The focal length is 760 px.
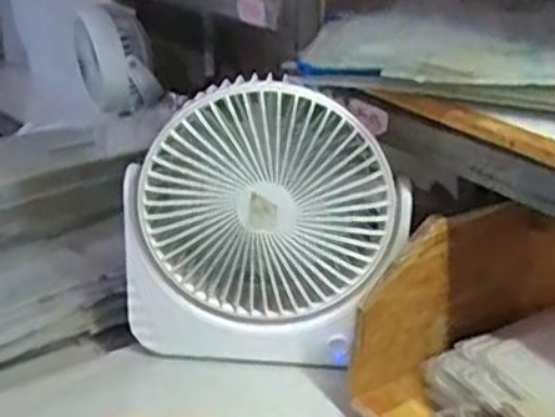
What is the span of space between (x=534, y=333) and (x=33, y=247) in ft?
1.408

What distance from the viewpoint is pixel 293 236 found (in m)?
0.529

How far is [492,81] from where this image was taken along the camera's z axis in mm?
417

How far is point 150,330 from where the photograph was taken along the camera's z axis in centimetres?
54.4

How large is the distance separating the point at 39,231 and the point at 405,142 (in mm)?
359

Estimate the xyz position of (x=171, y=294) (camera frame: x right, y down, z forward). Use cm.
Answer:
(-7.5, 6.1, 53.3)

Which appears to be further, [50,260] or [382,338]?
[50,260]

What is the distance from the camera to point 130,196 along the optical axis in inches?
20.05

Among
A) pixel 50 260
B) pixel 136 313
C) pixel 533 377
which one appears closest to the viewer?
pixel 533 377

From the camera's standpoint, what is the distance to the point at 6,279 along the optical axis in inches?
24.15

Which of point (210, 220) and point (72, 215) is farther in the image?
point (72, 215)

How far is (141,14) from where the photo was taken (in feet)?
3.708

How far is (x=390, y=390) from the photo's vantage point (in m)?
0.506

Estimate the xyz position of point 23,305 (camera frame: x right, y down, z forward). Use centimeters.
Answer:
(-19.6, 7.5, 57.1)

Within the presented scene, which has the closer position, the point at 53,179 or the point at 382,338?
the point at 382,338

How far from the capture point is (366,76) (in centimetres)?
45.2

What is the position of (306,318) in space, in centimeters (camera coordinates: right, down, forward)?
(2.0, 7.8, 53.5)

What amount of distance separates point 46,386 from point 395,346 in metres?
0.239

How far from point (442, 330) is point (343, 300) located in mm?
70

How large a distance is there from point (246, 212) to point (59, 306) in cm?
17.6

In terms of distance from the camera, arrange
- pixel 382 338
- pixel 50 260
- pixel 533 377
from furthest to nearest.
pixel 50 260
pixel 382 338
pixel 533 377

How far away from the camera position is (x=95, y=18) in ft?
2.927

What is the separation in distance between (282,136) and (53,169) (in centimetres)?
29.5
